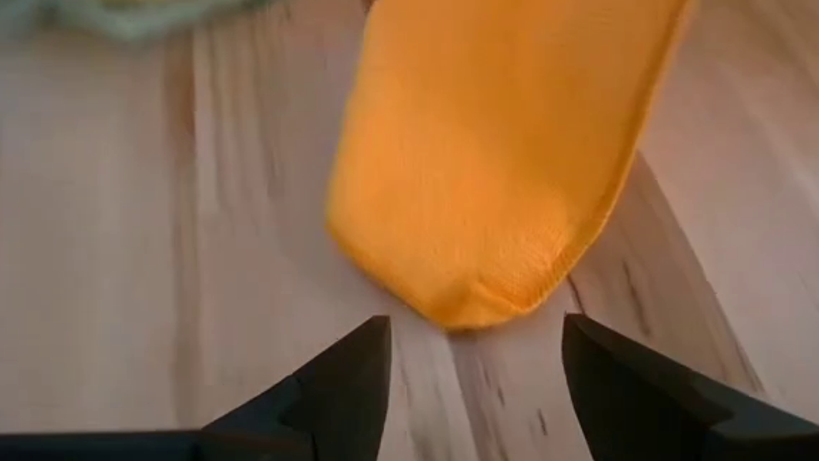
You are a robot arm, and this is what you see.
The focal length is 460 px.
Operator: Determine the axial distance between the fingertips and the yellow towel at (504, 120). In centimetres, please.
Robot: 5.5 centimetres.
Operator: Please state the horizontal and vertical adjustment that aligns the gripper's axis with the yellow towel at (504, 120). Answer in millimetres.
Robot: Right: 10 millimetres; up: 44 millimetres.
